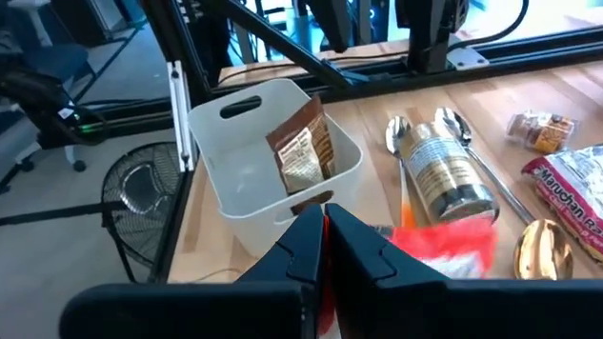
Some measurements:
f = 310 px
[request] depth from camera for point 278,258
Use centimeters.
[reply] 6.9
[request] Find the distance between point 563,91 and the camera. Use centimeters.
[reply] 42.9
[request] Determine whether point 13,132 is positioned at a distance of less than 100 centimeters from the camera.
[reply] no
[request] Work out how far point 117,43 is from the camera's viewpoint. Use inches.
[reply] 132.9
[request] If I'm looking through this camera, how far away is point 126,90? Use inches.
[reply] 98.6
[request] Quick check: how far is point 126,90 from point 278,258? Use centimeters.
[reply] 289.8
